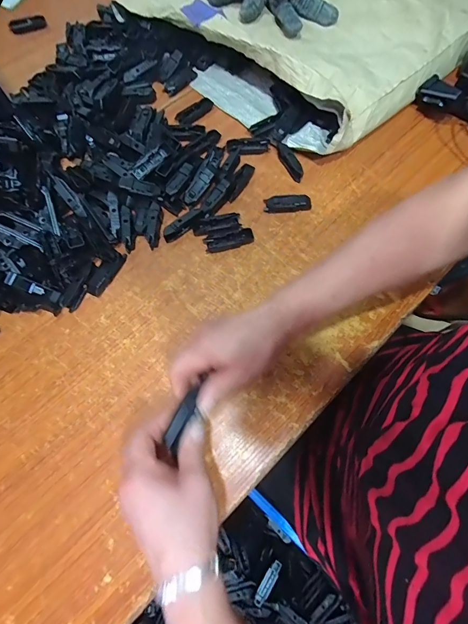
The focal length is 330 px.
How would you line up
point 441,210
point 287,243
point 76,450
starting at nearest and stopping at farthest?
point 441,210, point 76,450, point 287,243

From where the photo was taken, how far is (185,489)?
27.2 centimetres

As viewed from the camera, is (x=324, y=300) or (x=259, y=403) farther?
(x=259, y=403)

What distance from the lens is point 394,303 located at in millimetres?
415

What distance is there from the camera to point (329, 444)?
42.2 centimetres

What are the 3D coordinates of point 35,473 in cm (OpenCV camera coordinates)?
(-21.2, 17.3, 37.1)

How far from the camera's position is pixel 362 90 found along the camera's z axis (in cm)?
46.4

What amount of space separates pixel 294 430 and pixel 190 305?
195mm

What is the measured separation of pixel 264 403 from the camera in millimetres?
385

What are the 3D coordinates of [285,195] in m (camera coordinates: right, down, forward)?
(0.074, -0.168, 0.464)

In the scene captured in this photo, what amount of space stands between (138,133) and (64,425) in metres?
0.413

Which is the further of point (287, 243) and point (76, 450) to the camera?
point (287, 243)

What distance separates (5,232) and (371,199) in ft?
1.589

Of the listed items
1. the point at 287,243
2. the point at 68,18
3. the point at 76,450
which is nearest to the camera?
the point at 76,450

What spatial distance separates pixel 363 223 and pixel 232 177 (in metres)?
0.202

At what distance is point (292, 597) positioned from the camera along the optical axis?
61.9 centimetres

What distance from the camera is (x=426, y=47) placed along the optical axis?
0.489 m

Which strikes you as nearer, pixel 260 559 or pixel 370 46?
pixel 370 46

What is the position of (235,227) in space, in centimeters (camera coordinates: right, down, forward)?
(0.2, -11.8, 45.1)

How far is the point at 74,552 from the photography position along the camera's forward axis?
0.345 metres

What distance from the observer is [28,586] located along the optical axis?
0.337 meters

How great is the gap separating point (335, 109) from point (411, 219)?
26.4 centimetres

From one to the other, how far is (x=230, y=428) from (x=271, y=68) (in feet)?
1.674
